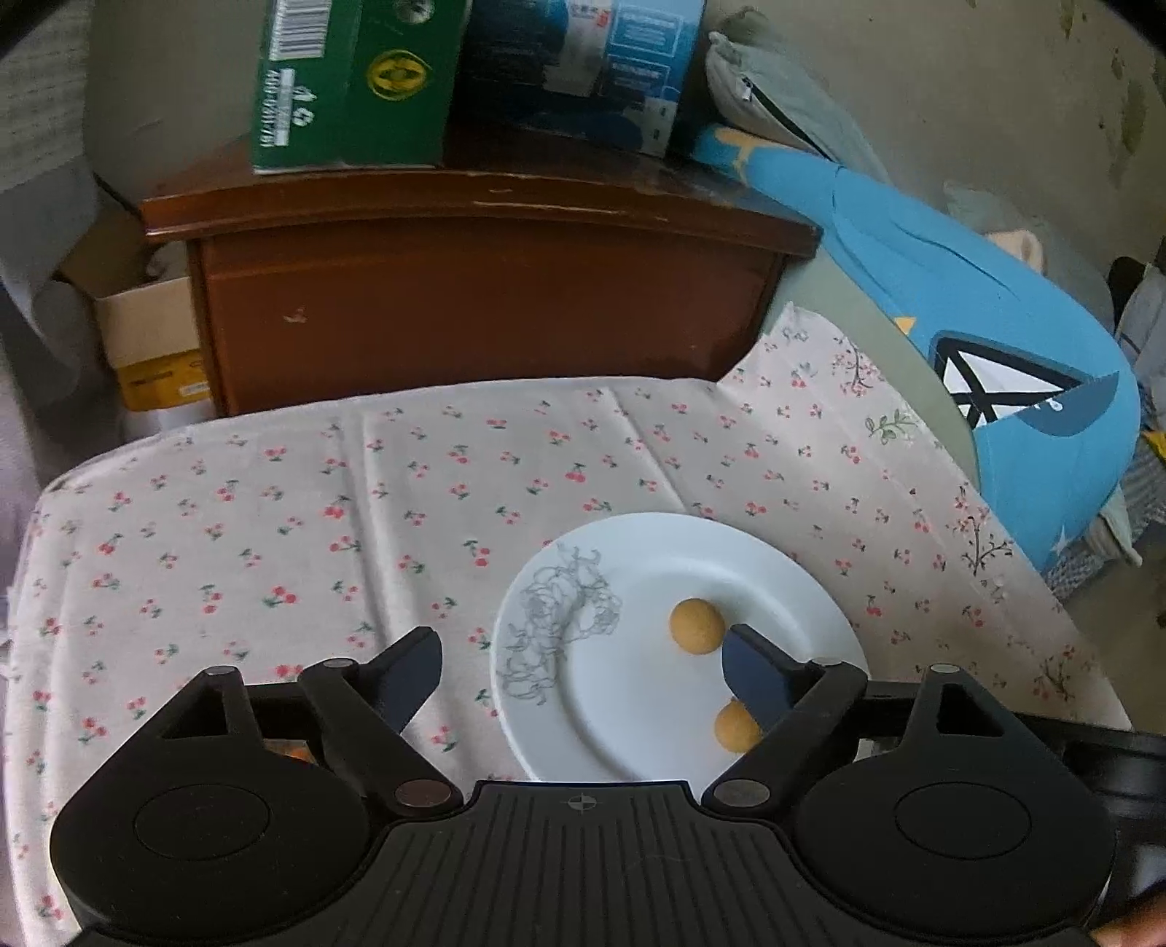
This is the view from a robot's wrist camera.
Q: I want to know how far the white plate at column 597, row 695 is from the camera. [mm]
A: 241 millimetres
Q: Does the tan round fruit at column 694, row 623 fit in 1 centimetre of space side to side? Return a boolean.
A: false
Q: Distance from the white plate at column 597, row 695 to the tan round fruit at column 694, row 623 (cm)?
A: 6 centimetres
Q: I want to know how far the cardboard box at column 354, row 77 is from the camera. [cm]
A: 20 centimetres
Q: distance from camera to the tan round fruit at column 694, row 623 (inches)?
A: 10 inches
